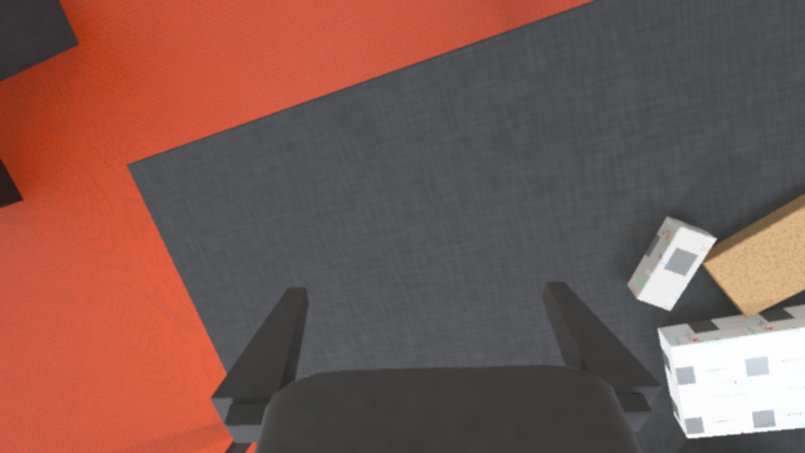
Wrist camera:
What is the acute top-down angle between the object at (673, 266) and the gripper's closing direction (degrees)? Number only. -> 72
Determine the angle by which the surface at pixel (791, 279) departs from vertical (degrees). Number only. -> 90
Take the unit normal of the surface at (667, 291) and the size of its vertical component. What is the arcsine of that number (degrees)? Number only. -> 90
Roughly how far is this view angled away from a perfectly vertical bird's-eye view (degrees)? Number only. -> 22
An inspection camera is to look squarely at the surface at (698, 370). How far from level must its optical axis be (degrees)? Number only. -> 90
